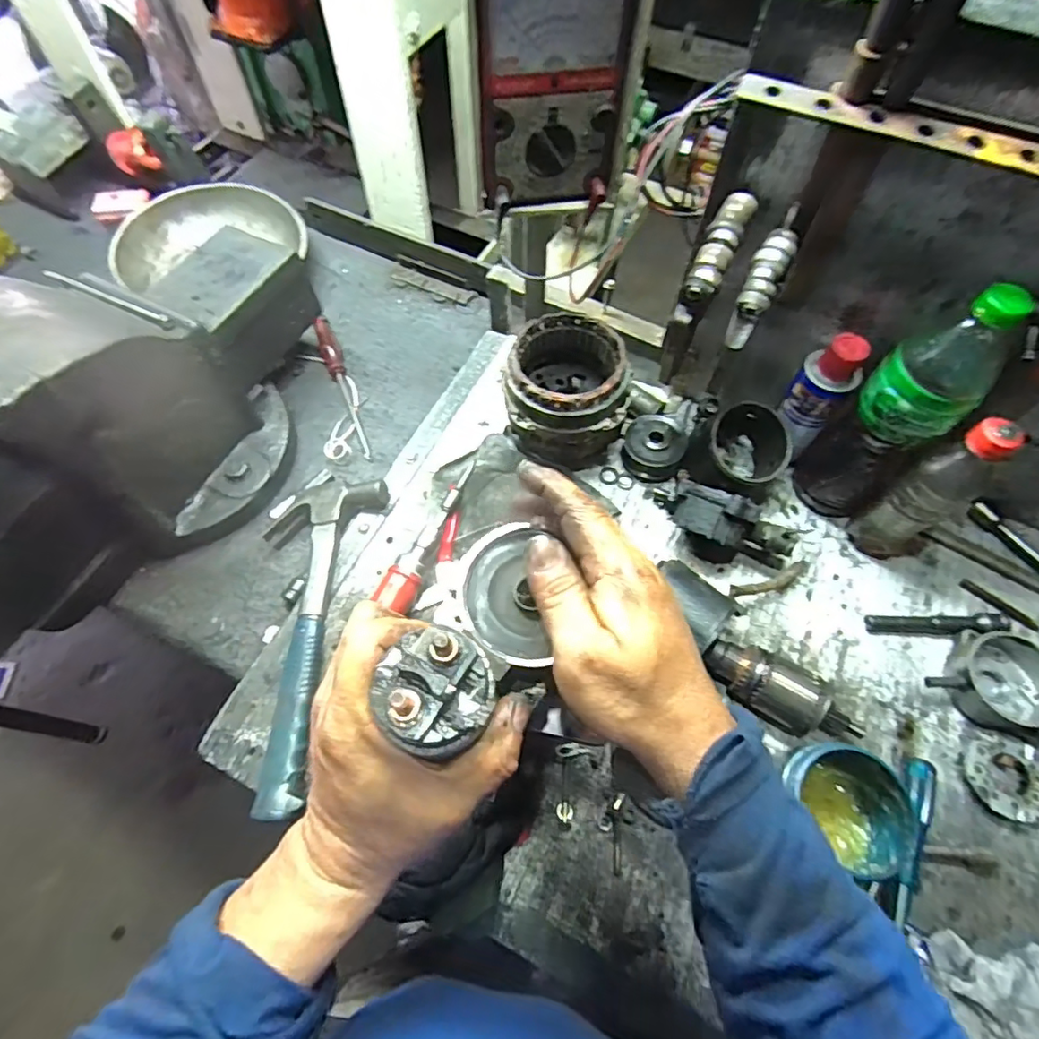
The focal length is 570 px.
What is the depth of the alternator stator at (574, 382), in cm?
62.0
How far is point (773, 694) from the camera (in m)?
0.487
